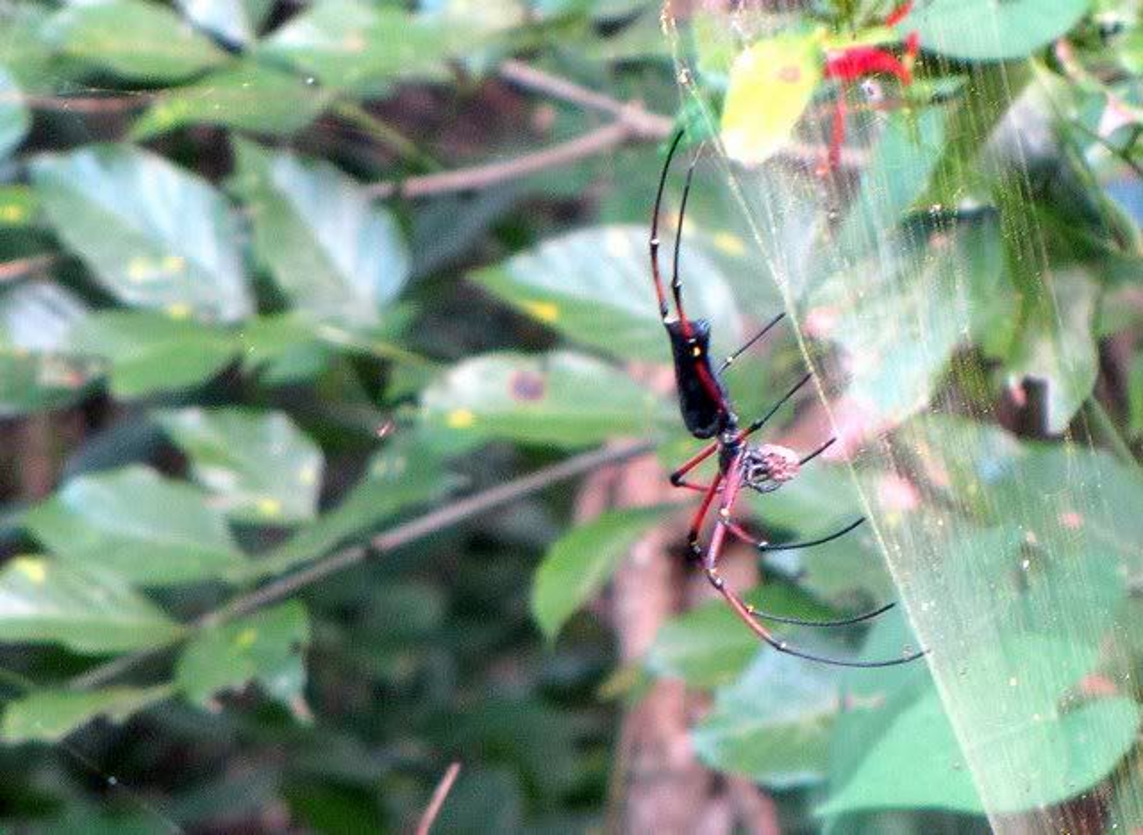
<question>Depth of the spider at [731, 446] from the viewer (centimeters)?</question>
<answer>65.6 centimeters</answer>
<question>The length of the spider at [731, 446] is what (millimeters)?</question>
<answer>139 millimeters</answer>
